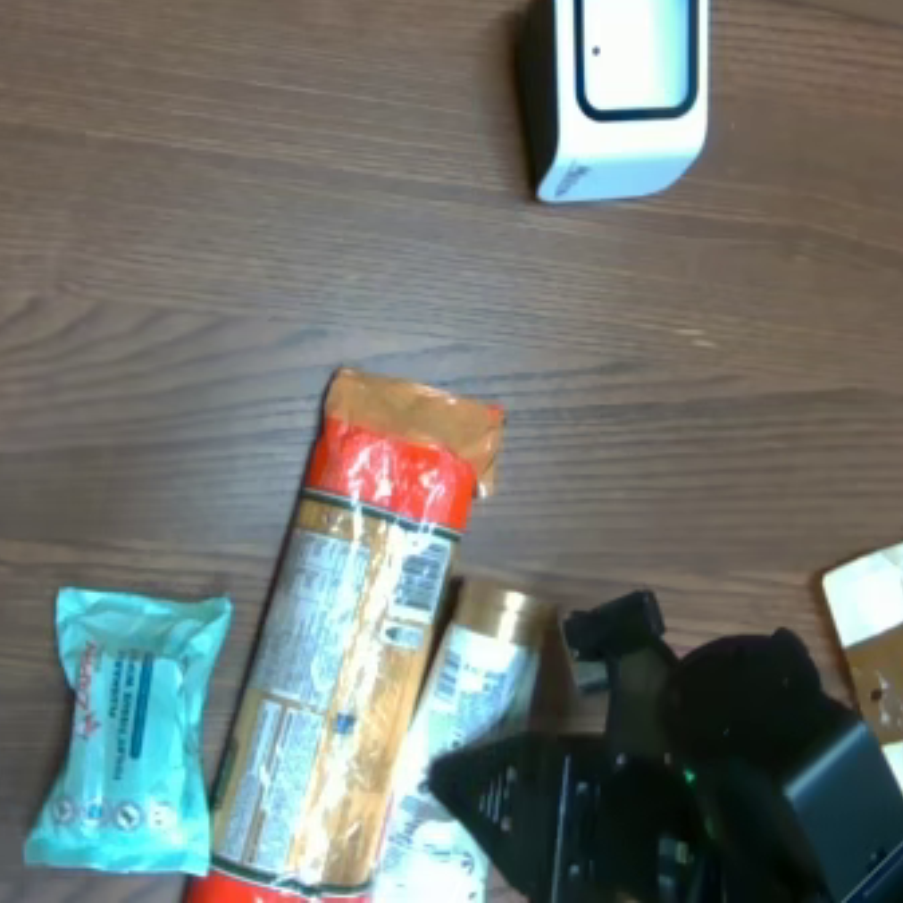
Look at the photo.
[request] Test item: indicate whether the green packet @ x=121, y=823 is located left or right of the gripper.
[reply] left
